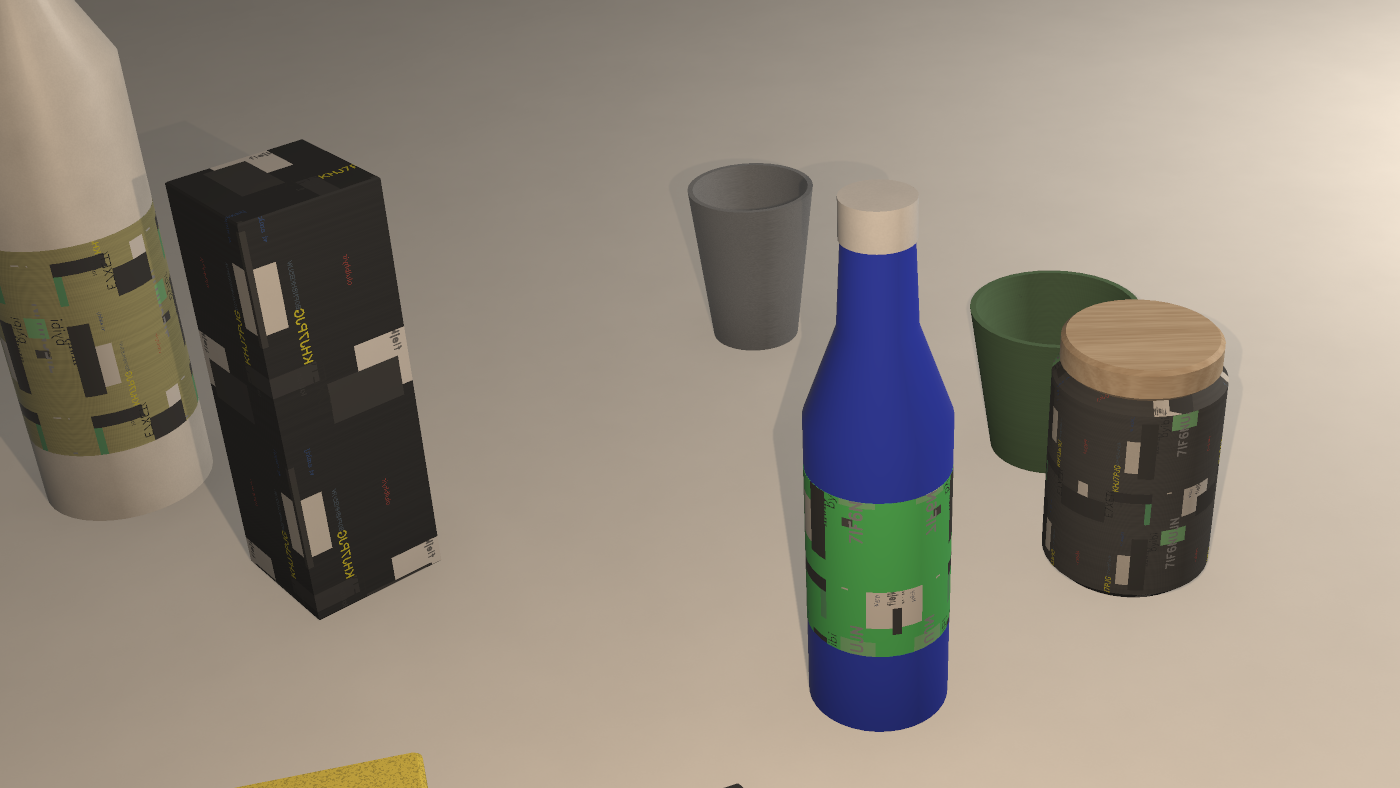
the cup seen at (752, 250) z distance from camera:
37.8 in.
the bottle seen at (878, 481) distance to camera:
25.3 in.
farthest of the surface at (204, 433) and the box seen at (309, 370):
The surface at (204, 433).
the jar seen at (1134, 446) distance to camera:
28.7 in.
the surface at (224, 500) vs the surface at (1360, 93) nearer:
The surface at (224, 500).
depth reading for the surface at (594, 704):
28.7 in.
